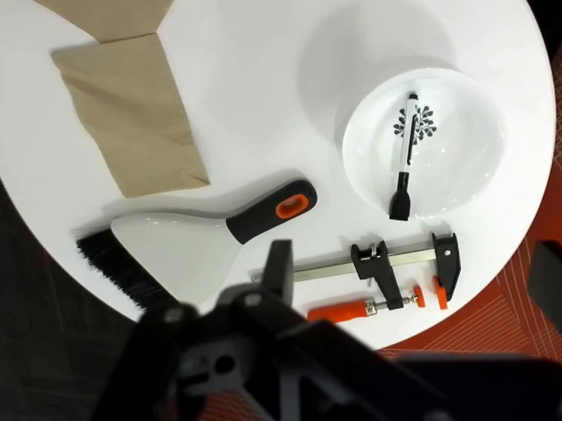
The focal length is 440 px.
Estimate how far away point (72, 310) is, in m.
1.689
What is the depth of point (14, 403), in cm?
203.7
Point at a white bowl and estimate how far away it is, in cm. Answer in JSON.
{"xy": [456, 153], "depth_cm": 44.7}
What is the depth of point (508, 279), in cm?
89.2
